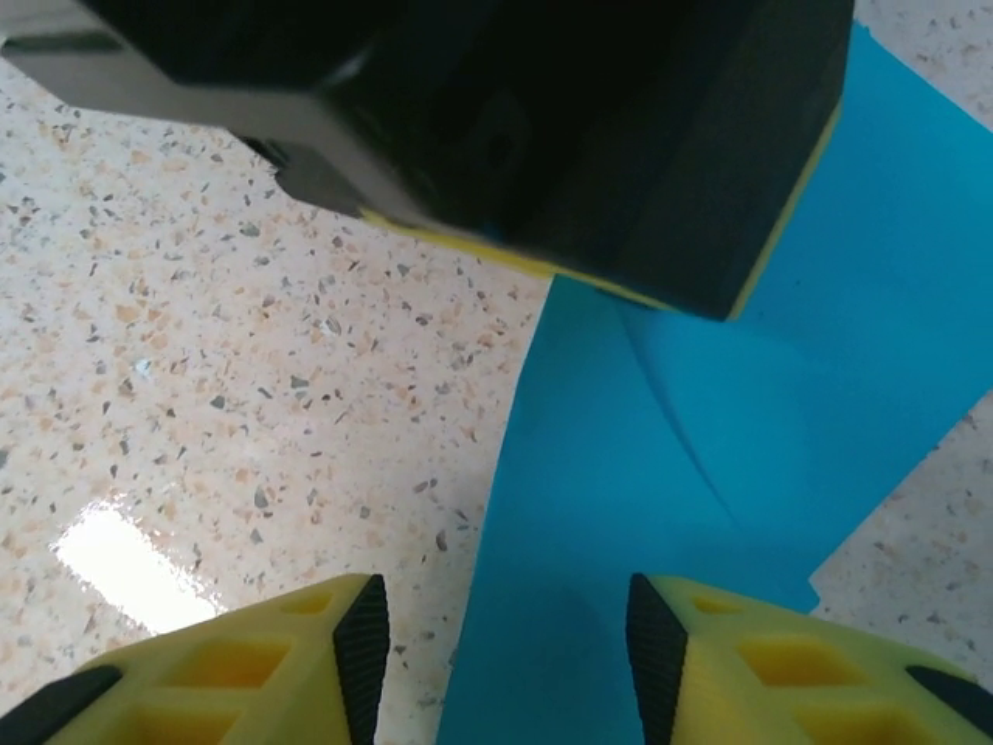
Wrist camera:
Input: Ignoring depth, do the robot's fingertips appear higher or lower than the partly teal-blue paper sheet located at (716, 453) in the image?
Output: The robot's fingertips are lower in the image.
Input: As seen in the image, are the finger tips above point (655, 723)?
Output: Yes.
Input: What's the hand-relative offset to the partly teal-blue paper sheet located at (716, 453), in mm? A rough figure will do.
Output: The partly teal-blue paper sheet located at (716, 453) is 44mm right, 2mm up and 39mm forward.
